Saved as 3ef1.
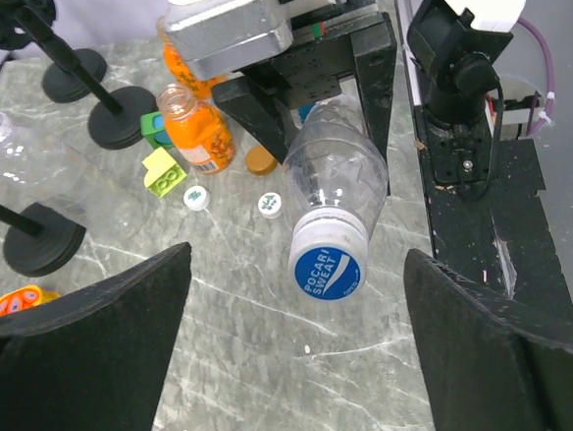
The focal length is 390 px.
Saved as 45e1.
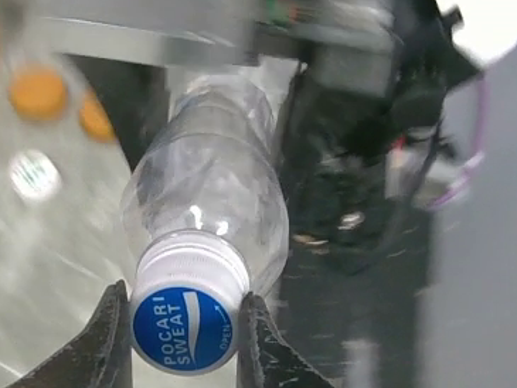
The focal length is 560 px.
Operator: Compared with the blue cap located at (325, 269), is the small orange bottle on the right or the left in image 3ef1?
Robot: Left.
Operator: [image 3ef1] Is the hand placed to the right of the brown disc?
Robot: Yep.
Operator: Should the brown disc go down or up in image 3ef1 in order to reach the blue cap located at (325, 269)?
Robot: Down.
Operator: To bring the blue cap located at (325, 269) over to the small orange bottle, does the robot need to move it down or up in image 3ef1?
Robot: Up.
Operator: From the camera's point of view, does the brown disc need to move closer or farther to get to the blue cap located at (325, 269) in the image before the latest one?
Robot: Closer.
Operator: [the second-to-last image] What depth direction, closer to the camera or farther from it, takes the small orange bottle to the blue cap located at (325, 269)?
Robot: Closer.
